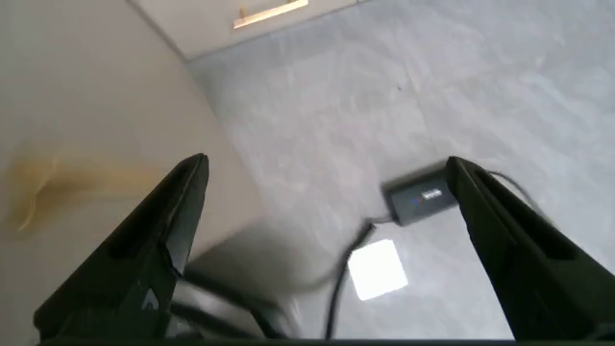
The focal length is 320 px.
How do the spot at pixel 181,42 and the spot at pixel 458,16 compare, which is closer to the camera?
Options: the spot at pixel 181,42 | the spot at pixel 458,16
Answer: the spot at pixel 181,42
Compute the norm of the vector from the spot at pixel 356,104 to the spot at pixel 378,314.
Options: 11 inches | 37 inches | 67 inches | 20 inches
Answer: 20 inches
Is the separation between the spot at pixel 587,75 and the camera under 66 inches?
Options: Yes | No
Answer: Yes
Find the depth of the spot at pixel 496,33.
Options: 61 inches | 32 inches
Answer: 32 inches
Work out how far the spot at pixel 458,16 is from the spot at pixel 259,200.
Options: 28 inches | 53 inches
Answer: 28 inches
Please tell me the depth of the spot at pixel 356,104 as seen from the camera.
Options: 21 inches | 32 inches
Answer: 32 inches
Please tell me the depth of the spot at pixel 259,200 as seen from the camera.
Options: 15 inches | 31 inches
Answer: 31 inches
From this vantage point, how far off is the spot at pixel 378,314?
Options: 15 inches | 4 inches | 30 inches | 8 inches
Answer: 30 inches
